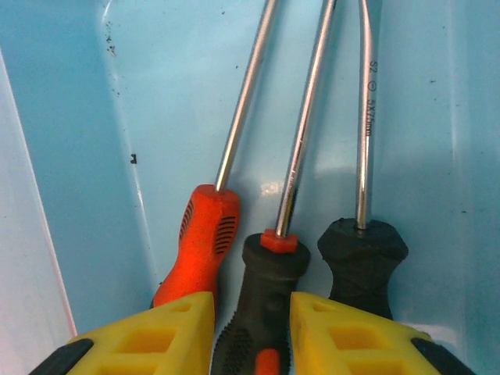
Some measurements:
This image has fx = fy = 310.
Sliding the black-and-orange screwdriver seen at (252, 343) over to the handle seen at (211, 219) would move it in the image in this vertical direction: up.
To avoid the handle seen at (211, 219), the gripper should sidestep right.
